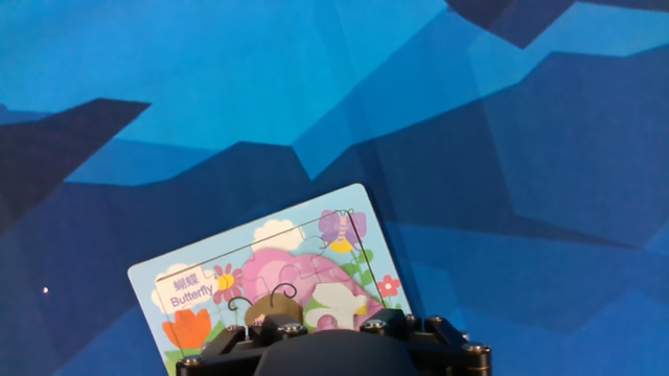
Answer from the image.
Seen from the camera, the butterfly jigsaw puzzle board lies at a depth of 27.7cm.
